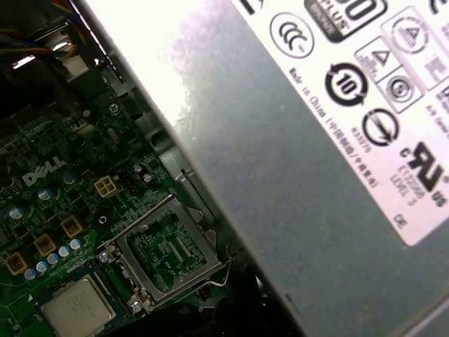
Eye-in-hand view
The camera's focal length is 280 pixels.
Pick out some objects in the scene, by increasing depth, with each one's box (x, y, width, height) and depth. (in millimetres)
1. silver metal power supply: [82, 0, 367, 337]; 41 mm
2. metal cpu socket bracket: [101, 195, 123, 116]; 168 mm
3. green motherboard: [0, 70, 223, 267]; 171 mm

